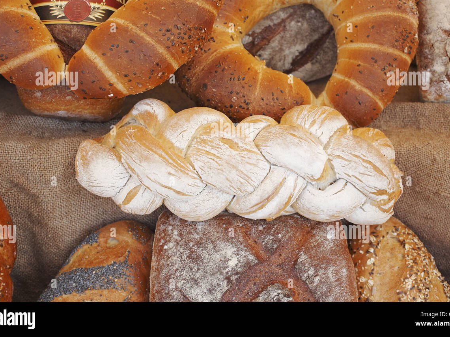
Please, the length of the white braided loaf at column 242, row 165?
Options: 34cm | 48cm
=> 34cm
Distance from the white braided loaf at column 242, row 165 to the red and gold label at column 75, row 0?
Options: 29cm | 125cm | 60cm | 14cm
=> 29cm
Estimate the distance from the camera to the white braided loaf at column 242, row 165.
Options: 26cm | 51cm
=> 51cm
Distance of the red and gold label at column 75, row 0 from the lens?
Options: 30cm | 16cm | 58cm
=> 58cm
